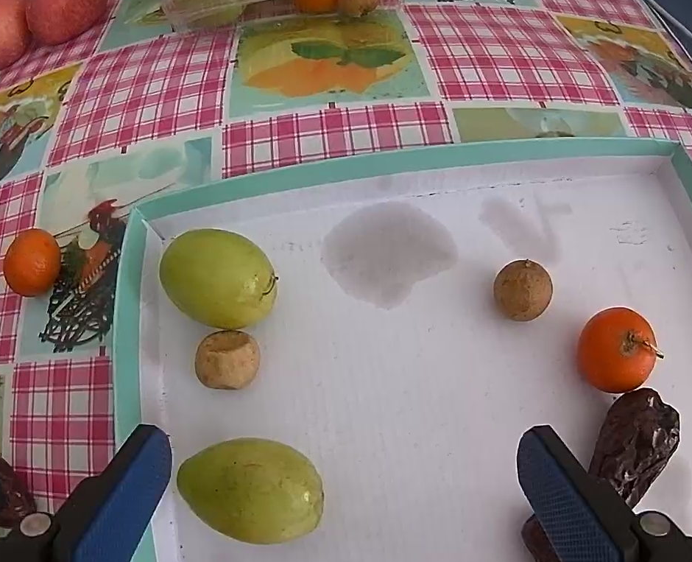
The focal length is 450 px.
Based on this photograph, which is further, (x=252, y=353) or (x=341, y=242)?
(x=341, y=242)

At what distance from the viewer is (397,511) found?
160mm

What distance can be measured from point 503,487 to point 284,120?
8.31 inches

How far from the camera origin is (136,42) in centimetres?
29.6

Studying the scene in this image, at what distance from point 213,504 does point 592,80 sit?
31.4cm

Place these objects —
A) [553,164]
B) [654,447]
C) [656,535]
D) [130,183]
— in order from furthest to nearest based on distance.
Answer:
[130,183]
[553,164]
[654,447]
[656,535]

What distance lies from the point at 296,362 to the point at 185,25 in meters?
0.268

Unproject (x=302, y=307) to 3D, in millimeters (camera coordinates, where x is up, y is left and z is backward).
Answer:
(-11, 19, -196)

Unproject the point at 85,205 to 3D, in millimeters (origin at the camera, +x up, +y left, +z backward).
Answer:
(45, 150, -227)

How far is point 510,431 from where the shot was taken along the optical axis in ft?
0.559

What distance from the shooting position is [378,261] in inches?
8.01

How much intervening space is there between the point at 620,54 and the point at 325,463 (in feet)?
1.136

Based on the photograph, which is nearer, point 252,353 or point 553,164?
point 252,353

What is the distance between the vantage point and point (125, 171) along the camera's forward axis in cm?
23.2

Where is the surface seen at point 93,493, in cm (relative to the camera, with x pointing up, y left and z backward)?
(-4.4, 5.3, -7.6)

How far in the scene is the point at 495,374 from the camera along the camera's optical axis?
181 mm

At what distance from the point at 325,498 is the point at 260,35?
286 mm

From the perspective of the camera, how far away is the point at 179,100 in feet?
0.815

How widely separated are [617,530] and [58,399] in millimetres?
228

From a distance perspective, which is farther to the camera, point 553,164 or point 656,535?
point 553,164

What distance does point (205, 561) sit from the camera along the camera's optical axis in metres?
0.153

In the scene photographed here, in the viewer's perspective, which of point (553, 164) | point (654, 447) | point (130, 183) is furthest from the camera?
point (130, 183)

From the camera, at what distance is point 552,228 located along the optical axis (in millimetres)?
208
